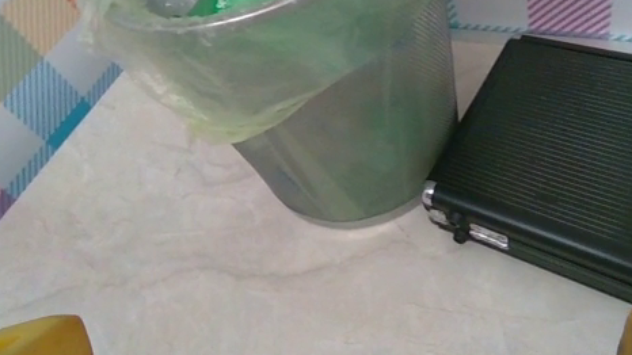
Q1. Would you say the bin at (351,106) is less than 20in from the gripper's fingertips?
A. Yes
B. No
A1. A

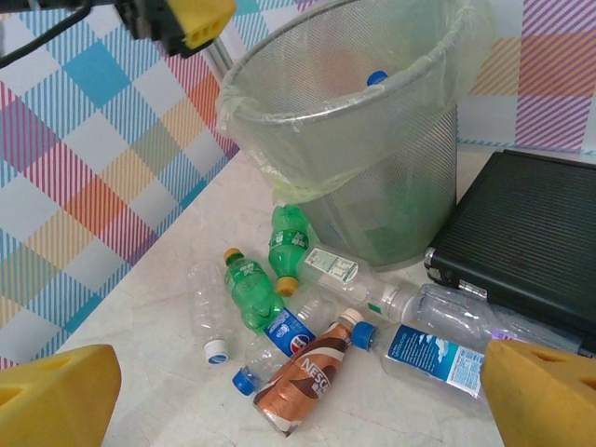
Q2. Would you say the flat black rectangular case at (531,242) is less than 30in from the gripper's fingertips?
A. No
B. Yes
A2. B

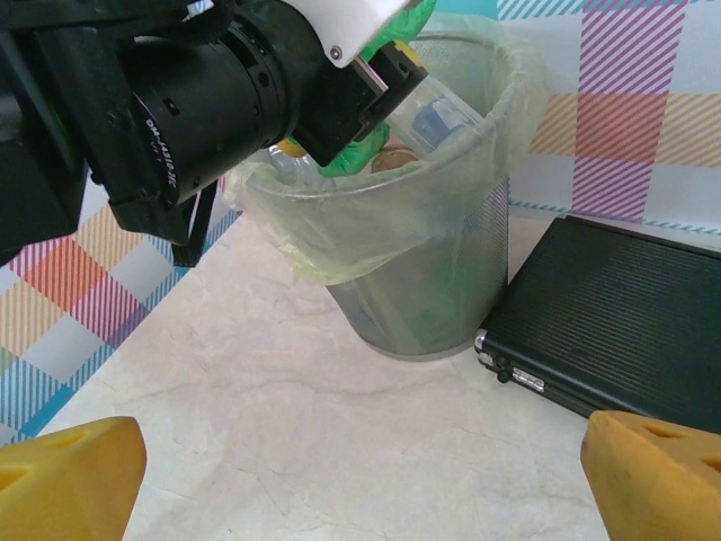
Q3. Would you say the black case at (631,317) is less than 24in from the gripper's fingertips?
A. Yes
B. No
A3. A

